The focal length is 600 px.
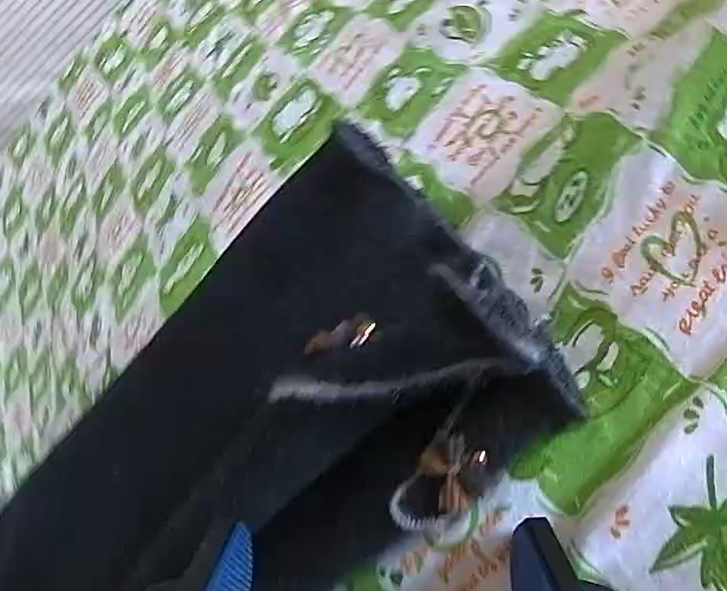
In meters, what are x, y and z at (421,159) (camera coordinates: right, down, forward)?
(0.020, -0.047, 0.202)

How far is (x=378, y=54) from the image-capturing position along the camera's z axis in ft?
0.81

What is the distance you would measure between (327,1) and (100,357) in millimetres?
223

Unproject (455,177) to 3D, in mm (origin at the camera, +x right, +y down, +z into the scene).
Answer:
(29, -38, 188)

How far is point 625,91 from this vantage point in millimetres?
153

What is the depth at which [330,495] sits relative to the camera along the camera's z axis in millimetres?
136

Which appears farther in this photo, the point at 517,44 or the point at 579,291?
the point at 517,44

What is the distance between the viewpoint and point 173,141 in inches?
12.95

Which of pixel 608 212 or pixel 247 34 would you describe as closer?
pixel 608 212

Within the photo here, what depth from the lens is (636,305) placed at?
0.403 feet

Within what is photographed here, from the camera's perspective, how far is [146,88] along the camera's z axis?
39.2 cm

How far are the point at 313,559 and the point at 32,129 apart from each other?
487 mm

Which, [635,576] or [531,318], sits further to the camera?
[531,318]

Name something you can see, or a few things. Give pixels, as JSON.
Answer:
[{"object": "pants", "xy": [305, 358]}]

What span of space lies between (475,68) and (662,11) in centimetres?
7.2

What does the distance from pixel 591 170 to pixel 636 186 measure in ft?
0.05

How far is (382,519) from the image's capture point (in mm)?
129

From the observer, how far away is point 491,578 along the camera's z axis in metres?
0.12
